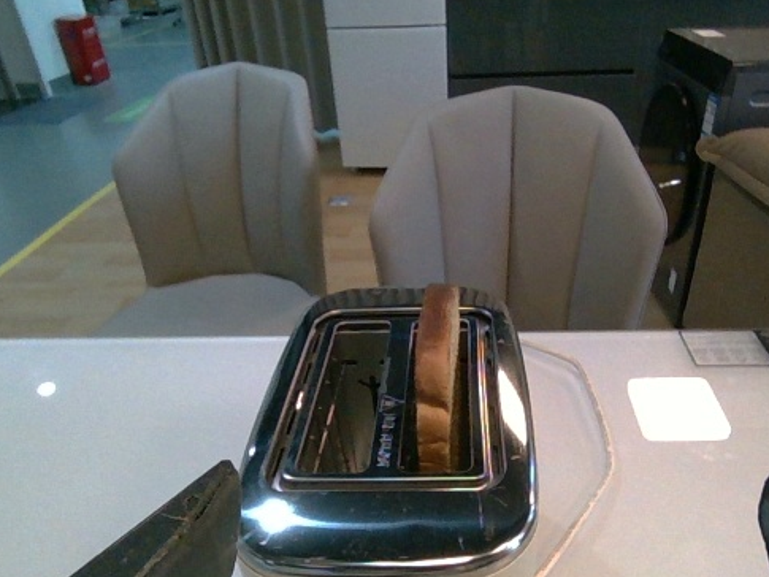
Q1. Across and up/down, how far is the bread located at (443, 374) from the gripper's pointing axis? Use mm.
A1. The gripper should go 11 mm to the left and 111 mm down.

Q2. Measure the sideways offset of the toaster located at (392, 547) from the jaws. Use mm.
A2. Best guess: 32 mm to the left.

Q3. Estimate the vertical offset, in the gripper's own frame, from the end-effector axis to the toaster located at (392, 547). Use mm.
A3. You'd move 145 mm down.

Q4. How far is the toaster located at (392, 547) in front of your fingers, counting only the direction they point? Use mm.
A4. That'd be 119 mm.

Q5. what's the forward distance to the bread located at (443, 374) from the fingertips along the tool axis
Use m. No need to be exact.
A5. The bread located at (443, 374) is 0.21 m ahead.

